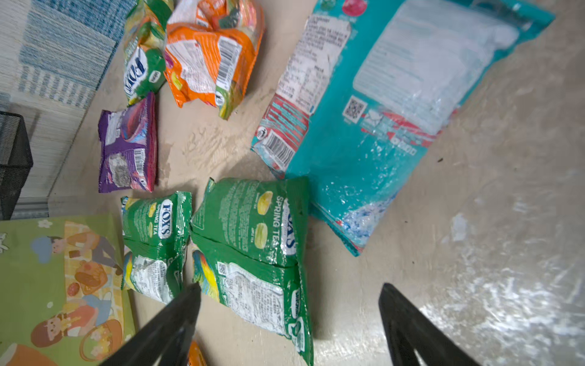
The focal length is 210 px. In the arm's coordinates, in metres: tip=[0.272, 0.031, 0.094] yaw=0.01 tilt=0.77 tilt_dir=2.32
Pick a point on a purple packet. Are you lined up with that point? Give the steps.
Purple packet: at (126, 128)
Where the gripper would land if lowered straight down: (342, 255)
Error right in the image ≈ -0.306 m
Error up in the image ≈ 0.136 m
Image right, in the arm's axes = (cos(yaw), sin(yaw)) = (cos(0.01), sin(0.01)) = (1.000, 0.010)
Image up, in the arm's axes = (-sin(yaw), cos(yaw)) = (-0.010, 1.000)
Move = error right × image right + error up × image up = -0.306 × (1.000, 0.010) + 0.136 × (-0.010, 1.000) = (-0.307, 0.133) m
Goal = tip + move = (0.272, 0.031) + (-0.307, 0.133) = (-0.035, 0.164) m
Distance to move = √((-0.307)² + 0.133²) = 0.335 m
Lined up (within 0.02 m)? 0.335 ≥ 0.02, so no
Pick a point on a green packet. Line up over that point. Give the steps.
Green packet: at (155, 220)
Where the gripper would land if lowered straight down: (342, 255)
Error right in the image ≈ -0.215 m
Error up in the image ≈ 0.017 m
Image right, in the arm's axes = (cos(yaw), sin(yaw)) = (cos(0.01), sin(0.01)) = (1.000, 0.010)
Image up, in the arm's axes = (-sin(yaw), cos(yaw)) = (-0.010, 1.000)
Move = error right × image right + error up × image up = -0.215 × (1.000, 0.010) + 0.017 × (-0.010, 1.000) = (-0.215, 0.015) m
Goal = tip + move = (0.272, 0.031) + (-0.215, 0.015) = (0.057, 0.046) m
Distance to move = √((-0.215)² + 0.015²) = 0.216 m
Lined up before the move (within 0.02 m)? 0.216 ≥ 0.02, so no
